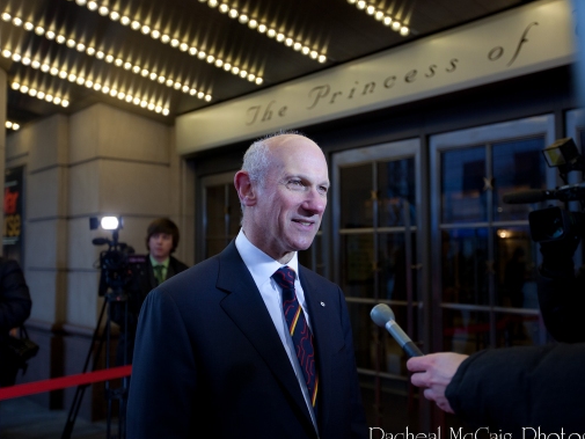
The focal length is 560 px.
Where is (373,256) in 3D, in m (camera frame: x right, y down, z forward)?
(0.64, 0.29, 4.41)

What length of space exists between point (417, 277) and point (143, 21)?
2.65 m

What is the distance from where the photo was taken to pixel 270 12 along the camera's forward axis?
3.72m

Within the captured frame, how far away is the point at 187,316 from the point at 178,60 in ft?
11.4

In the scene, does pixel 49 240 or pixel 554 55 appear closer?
pixel 554 55

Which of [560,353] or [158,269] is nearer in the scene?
[560,353]

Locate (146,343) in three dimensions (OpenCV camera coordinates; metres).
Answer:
(-0.38, 0.32, 1.46)

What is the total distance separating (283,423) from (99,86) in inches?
167

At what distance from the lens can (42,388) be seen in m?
2.65

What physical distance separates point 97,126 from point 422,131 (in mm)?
3171

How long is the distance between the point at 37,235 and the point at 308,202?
17.9 feet

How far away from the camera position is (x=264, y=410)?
141cm

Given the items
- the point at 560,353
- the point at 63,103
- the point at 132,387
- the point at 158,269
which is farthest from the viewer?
the point at 63,103

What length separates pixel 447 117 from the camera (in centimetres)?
393

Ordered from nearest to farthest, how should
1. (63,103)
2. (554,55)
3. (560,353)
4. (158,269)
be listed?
(560,353) < (554,55) < (158,269) < (63,103)

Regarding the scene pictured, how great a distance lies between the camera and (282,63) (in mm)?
4441

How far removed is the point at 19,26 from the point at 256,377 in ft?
11.8

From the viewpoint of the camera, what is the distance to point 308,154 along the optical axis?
5.18ft

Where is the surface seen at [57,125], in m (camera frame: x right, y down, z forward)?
(-2.46, -0.98, 5.92)

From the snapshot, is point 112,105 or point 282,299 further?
point 112,105

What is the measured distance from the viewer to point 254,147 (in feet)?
5.46

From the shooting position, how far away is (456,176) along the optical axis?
12.9ft

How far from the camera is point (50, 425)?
5.22 metres
